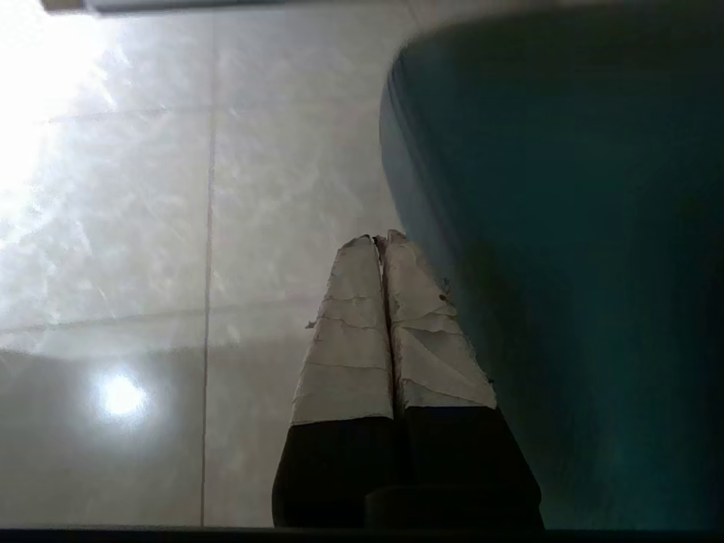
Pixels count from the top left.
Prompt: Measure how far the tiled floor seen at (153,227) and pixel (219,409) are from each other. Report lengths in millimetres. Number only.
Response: 420

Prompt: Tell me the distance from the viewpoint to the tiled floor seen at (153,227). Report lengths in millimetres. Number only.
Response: 958

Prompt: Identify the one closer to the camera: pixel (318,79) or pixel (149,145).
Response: pixel (149,145)

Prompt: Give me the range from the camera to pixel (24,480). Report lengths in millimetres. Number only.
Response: 657

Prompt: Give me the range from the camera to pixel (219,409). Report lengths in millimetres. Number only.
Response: 744

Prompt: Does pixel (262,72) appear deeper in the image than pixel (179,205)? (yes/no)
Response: Yes.

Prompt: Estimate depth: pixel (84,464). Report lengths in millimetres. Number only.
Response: 677

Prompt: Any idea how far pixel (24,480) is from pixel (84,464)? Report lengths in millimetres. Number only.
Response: 83

